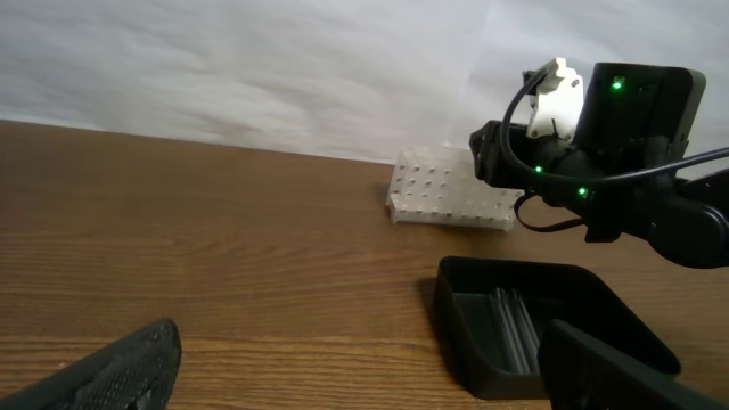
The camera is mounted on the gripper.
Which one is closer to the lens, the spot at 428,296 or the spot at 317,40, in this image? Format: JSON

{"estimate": "spot at 428,296"}

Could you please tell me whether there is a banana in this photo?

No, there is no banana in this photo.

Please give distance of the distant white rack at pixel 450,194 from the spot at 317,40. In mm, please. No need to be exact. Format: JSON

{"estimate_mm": 296}

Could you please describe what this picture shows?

The picture shows a wood-grain tabletop viewed from between two dark gripper fingers, with robotic equipment on the right reaching over some containers in front of a pale, wrinkled backdrop.

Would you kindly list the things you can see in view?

I can see a wooden surface, a black bin holding clear tube-like items, a white rack with holes, a black robotic arm with a cable and green lights, dark gripper fingers at the lower edge, and a white backdrop.

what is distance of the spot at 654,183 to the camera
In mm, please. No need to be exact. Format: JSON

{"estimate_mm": 272}

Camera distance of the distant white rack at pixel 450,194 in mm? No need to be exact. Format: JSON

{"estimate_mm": 501}

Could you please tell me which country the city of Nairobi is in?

Nairobi is in Kenya.

